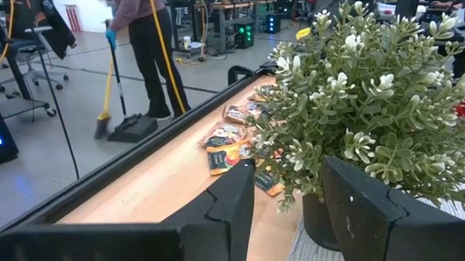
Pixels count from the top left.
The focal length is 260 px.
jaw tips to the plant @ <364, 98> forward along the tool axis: 0.060 meters
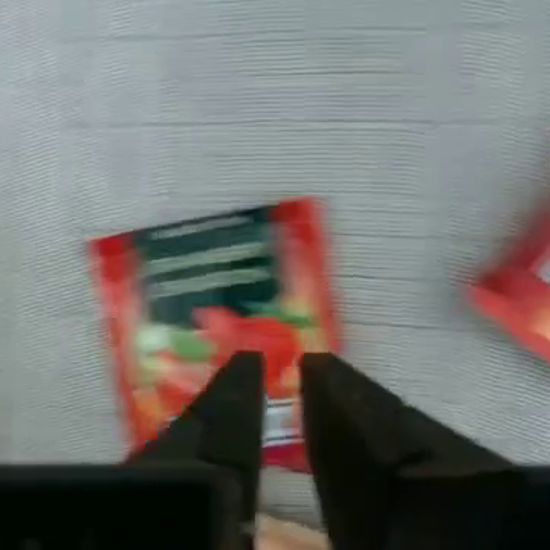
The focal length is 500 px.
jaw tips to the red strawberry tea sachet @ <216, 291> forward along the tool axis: 0.037 meters
